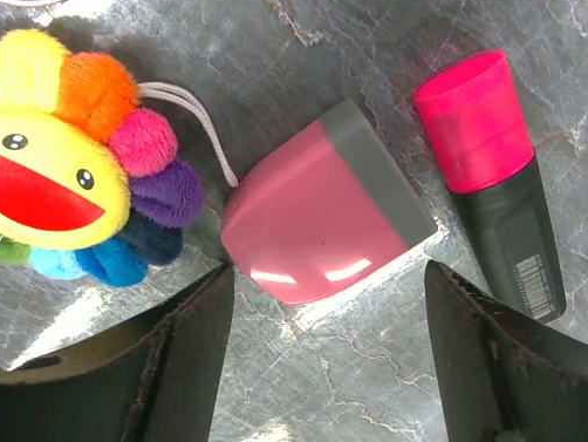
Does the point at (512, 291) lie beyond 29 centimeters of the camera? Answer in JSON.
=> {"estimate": false}
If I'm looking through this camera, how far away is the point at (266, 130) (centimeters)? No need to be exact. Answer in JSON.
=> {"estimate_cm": 13}
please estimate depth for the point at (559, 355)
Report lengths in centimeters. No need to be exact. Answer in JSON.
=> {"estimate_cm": 7}
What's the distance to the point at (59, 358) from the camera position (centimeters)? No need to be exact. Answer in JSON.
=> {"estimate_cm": 8}
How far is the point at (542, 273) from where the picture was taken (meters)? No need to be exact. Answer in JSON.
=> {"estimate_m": 0.15}
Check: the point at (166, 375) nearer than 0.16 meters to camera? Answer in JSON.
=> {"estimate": true}
